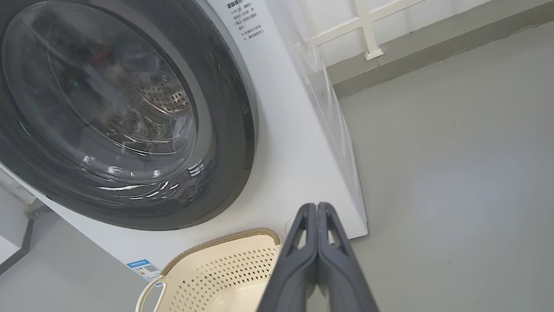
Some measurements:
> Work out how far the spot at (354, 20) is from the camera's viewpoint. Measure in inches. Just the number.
43.1
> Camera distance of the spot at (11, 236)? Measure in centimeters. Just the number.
145.7
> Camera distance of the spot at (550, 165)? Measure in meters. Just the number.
0.497
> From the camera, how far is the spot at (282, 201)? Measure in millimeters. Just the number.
530
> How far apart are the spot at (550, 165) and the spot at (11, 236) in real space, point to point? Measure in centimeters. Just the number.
209.7
